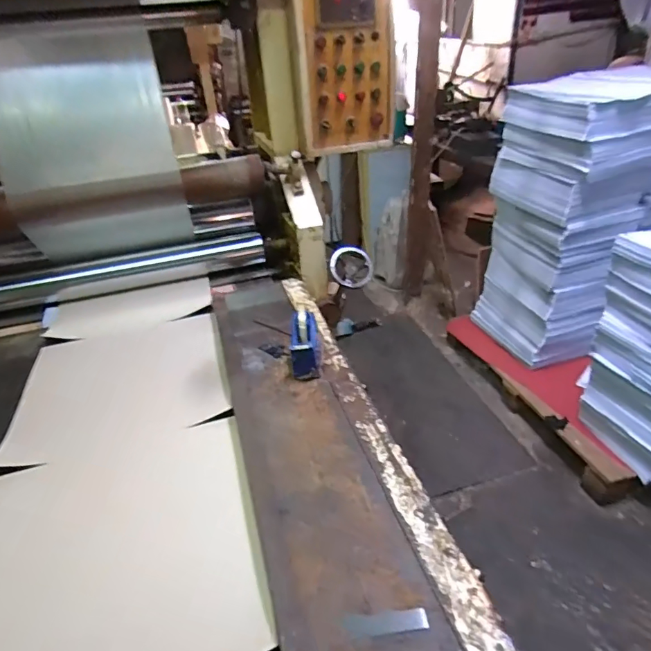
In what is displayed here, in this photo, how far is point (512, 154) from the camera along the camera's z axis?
1.923 metres

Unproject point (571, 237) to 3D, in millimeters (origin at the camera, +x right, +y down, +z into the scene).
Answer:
(924, -332, 1742)

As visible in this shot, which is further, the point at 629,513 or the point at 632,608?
the point at 629,513

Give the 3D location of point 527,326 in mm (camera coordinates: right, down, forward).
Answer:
(906, 5, 2077)

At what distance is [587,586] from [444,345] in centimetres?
137.4

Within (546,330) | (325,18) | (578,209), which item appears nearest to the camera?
(325,18)

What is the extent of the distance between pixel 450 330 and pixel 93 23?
2.058 m

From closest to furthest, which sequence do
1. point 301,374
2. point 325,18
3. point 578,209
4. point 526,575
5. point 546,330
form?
point 301,374, point 325,18, point 526,575, point 578,209, point 546,330

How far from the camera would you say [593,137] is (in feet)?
4.956

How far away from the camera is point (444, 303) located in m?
2.730

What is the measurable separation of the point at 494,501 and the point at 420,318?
1345 mm

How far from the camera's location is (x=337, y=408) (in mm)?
938

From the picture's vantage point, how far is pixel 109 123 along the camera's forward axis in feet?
4.313

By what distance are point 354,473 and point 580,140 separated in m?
1.406

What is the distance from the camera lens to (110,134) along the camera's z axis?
1336mm

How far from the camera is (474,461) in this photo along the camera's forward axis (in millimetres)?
1742

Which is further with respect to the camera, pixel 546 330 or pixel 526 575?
pixel 546 330

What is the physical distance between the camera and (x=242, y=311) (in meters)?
1.311

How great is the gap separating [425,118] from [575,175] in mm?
840

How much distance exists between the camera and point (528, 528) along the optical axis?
157.8 cm

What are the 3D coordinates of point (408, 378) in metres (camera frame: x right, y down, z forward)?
(0.373, 0.237, 2.069)

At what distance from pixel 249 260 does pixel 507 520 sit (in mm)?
1252

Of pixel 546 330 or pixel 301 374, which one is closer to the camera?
pixel 301 374
